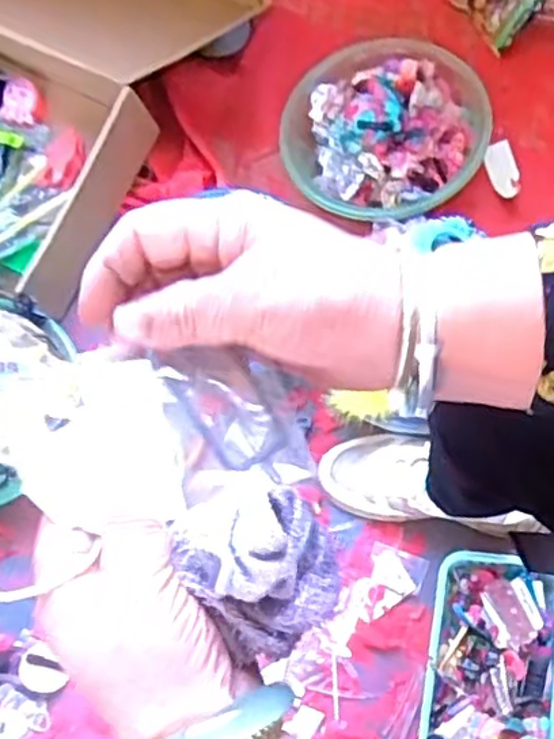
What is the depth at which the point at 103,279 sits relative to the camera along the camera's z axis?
32.4 centimetres

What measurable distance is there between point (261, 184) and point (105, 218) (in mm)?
208

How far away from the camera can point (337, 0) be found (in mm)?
1117

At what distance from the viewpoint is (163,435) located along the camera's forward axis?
0.32 metres

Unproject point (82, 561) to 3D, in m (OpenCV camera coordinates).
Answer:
(-0.072, 0.075, 0.296)

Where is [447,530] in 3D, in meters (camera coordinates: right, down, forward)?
(0.185, 0.175, 0.789)

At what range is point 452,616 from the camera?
2.329ft

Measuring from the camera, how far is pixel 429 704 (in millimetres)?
682

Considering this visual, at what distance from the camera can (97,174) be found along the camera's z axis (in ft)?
3.16

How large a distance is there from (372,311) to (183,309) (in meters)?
0.07

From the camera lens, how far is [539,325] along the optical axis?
0.930 ft

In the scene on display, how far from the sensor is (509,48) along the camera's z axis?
3.465 ft

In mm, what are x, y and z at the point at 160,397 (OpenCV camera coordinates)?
(-43, 15, 320)

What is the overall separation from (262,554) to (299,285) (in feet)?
0.32

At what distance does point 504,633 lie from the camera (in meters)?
0.67

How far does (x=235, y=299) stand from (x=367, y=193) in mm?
691
